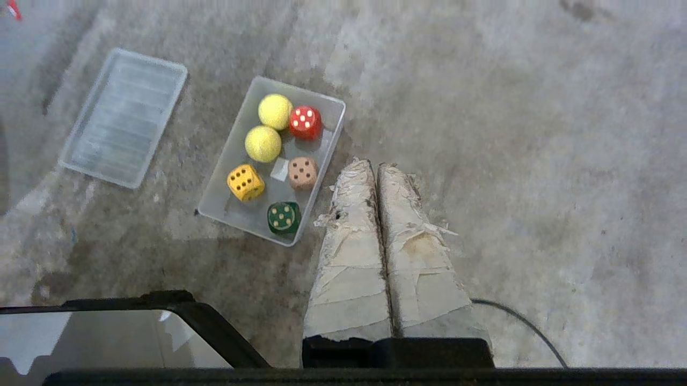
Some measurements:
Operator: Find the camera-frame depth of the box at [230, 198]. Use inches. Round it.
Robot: 26 in
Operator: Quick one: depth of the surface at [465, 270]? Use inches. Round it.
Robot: 24 in
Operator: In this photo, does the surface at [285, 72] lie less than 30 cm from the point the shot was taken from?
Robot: No
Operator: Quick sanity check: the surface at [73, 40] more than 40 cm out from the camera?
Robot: Yes
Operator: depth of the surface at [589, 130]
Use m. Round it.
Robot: 0.65 m
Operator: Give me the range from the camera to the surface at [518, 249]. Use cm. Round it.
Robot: 61 cm
